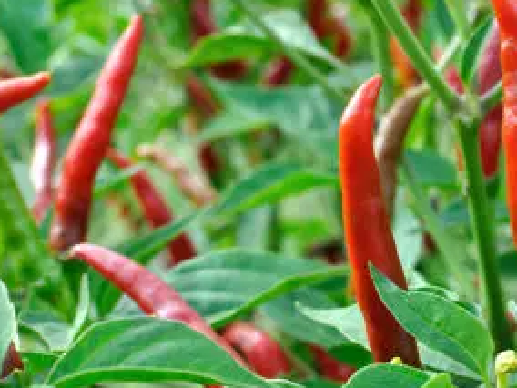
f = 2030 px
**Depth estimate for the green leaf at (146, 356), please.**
398 millimetres

